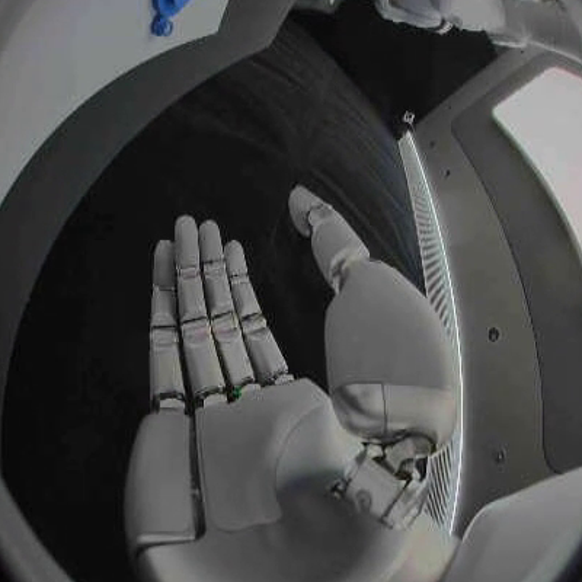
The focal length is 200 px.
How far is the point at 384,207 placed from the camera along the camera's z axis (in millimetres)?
1320

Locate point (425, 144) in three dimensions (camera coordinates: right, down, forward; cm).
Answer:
(191.3, -161.5, 205.5)

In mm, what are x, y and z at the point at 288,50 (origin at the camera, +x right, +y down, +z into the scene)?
(-28, -1722, 1224)

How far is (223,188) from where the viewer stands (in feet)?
1.937

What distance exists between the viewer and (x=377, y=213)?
1214 mm

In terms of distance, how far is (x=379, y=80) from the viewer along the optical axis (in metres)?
2.011

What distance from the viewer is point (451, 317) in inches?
46.90

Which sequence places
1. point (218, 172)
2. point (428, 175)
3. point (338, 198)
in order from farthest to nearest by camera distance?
point (428, 175) → point (338, 198) → point (218, 172)

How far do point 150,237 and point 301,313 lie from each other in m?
0.487

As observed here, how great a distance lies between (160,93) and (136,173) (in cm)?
33.9

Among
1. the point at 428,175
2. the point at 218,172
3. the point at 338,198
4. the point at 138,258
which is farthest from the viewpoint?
the point at 428,175

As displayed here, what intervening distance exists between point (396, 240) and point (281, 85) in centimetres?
117.4

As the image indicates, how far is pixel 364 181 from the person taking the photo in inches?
48.36

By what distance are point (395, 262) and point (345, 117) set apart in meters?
1.112

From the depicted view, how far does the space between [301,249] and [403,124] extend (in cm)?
311.4

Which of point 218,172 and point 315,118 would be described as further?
point 315,118

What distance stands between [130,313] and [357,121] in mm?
2056

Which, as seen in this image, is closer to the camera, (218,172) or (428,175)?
(218,172)

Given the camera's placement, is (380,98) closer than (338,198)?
No

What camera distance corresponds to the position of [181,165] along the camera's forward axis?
518mm

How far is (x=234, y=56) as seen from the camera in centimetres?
34.0

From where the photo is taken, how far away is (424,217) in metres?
1.730

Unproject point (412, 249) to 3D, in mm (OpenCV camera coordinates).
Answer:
(1033, -266, 1461)
